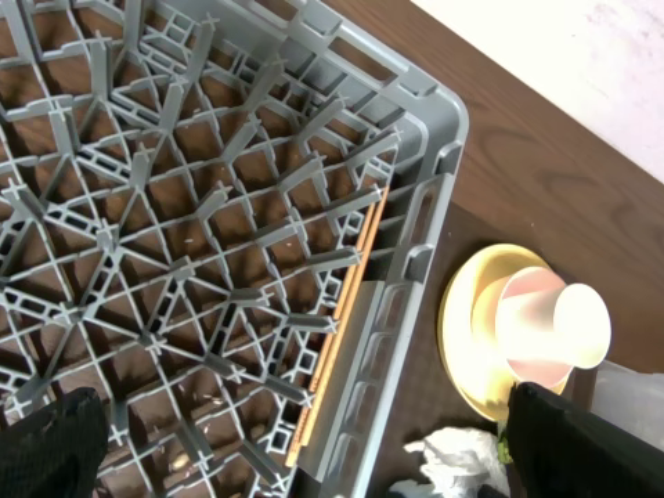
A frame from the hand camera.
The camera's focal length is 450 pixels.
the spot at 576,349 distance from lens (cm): 42
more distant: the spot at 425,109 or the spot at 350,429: spot at 425,109
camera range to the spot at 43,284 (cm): 30
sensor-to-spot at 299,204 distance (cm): 41
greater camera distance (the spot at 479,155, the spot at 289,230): spot at 479,155
